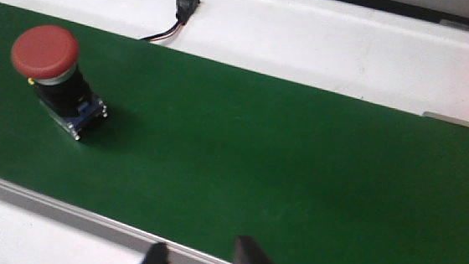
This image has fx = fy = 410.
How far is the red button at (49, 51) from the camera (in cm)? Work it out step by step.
Actual size ≈ 3.7 cm
Opposite edges: (11, 51), (78, 51)
Size in pixels = 78 - 11 = 67 px
Distance from the camera = focal length × actual size / size in pixels = 410 × 3.7 / 67 = 22.6 cm
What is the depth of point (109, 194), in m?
0.279
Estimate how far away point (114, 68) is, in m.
0.328
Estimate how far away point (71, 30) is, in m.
0.348
